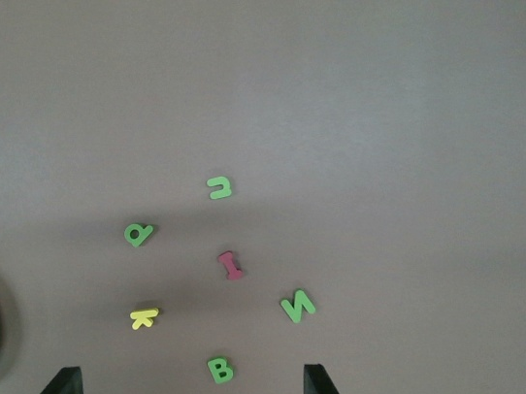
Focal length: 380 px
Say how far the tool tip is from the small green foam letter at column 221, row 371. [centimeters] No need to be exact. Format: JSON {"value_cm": 31}
